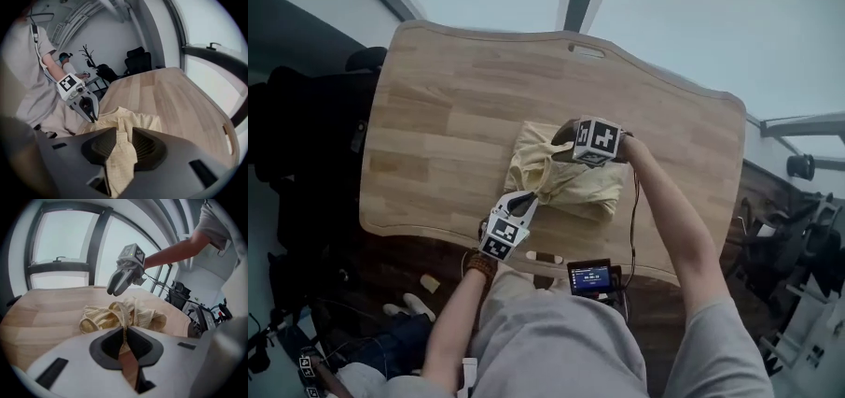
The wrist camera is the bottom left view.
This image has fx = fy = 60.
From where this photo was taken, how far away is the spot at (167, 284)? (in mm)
It's 1998 millimetres away.
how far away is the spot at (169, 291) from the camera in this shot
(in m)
1.135 metres.
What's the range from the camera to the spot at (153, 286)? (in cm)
164.1 centimetres.
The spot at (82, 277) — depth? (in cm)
About 64.7 centimetres.
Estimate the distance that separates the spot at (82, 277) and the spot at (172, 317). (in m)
It's about 1.044 metres.
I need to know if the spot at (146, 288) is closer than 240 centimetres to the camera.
Yes
